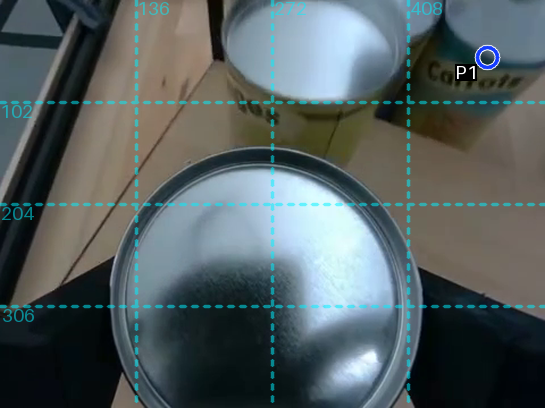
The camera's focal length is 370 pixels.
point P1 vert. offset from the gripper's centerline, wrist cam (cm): up: 6.4
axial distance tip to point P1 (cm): 10.0
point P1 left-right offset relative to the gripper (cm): right: 11.8
